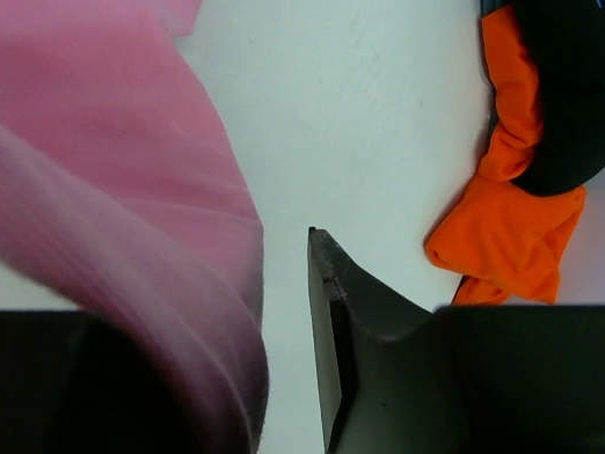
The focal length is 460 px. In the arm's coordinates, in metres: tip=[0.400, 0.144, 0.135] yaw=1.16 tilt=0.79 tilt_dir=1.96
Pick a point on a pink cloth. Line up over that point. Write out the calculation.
Pink cloth: pixel (71, 147)
Spot straight below the gripper: (147, 151)
Gap right in the picture ≈ -0.039 m
Gap up in the picture ≈ 0.009 m
Picture right, in the arm's axes = (cos(yaw), sin(yaw)) = (cos(1.16), sin(1.16)) = (0.399, 0.917)
Picture up, in the arm's axes = (-sin(yaw), cos(yaw)) = (-0.917, 0.399)
Move = gap right × picture right + gap up × picture up = -0.039 × (0.399, 0.917) + 0.009 × (-0.917, 0.399) = (-0.024, -0.032) m
New position = tip + move = (0.400, 0.144) + (-0.024, -0.032) = (0.376, 0.112) m
Distance to move = √((-0.024)² + (-0.032)²) = 0.040 m
Lined up to begin with (within 0.02 m)? 0.040 ≥ 0.02, so no
